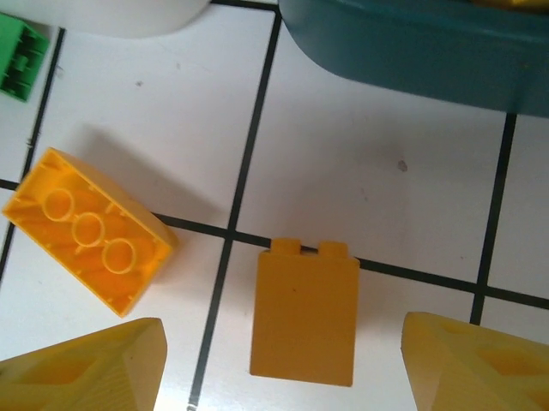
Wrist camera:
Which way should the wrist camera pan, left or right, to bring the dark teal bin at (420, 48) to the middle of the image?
right
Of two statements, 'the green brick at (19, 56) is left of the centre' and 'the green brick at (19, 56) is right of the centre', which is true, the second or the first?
the first
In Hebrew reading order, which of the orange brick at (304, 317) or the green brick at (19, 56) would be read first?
the orange brick
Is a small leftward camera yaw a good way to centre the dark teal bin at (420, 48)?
no
